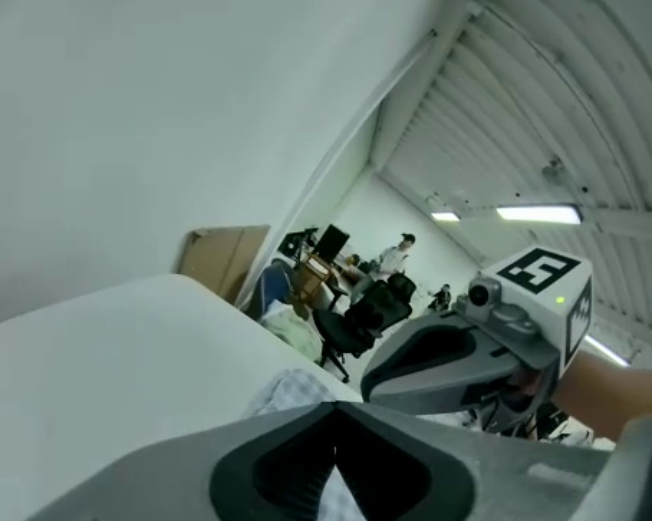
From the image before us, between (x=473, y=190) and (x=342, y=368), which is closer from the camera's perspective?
(x=342, y=368)

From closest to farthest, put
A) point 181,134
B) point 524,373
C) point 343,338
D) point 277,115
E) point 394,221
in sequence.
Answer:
point 524,373
point 181,134
point 277,115
point 343,338
point 394,221

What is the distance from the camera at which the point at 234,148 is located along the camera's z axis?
54.3 cm

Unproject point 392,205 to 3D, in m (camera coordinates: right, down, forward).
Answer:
(1.429, -1.211, 4.614)

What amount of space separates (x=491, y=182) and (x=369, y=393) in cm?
345.5

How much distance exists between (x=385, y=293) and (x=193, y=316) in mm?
1953

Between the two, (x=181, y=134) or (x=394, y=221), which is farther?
(x=394, y=221)

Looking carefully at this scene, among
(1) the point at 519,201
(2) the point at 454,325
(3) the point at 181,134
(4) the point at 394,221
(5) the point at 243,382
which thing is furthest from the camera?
(4) the point at 394,221

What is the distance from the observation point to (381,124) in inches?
111.83

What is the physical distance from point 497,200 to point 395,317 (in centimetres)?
249.6

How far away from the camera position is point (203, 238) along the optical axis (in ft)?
2.02

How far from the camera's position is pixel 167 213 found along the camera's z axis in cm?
44.4

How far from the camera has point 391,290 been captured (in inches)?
80.16

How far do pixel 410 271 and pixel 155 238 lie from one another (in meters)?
4.77

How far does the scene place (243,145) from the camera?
56.6 centimetres

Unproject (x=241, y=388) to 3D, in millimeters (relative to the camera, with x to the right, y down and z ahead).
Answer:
(-96, 140, 208)

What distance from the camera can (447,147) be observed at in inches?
103.17

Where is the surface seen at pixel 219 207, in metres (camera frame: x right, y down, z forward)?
(-0.326, -0.169, 0.639)

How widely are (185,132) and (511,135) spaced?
261.6 centimetres

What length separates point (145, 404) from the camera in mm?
133

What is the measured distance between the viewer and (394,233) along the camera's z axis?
463.6 centimetres

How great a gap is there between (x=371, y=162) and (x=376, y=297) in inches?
133.36
